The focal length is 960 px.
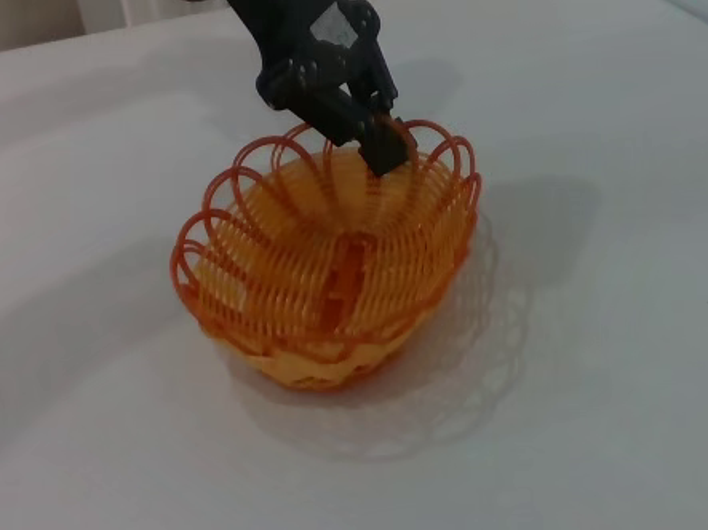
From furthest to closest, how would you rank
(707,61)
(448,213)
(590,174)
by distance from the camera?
(707,61) → (590,174) → (448,213)

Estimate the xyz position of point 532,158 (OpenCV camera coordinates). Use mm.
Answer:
(98, -58, 533)

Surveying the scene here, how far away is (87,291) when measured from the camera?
46.4 cm

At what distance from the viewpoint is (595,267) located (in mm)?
445

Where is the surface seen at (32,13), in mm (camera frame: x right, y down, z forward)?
(-591, -463, 1834)

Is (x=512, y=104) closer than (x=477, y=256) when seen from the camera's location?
No

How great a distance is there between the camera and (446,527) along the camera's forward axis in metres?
0.33

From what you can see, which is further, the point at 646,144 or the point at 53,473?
the point at 646,144

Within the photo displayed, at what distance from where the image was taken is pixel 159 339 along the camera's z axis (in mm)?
429

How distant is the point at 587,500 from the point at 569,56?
0.38m

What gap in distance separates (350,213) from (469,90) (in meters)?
0.19

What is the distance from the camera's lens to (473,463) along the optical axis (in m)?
0.35

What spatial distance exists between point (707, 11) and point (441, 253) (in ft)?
1.18

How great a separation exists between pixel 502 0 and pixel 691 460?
473mm

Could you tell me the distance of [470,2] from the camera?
0.73 metres

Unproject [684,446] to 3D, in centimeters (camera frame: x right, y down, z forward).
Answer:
(12.0, 6.6, 34.9)

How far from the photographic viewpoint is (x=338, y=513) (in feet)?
1.11

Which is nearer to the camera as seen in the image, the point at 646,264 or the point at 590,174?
the point at 646,264

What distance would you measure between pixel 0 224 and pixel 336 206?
0.623 feet

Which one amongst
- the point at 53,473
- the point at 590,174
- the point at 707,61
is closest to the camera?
the point at 53,473

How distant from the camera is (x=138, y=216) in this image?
51.7 centimetres

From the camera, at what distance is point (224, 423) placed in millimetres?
380

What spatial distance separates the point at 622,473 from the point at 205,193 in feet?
0.86
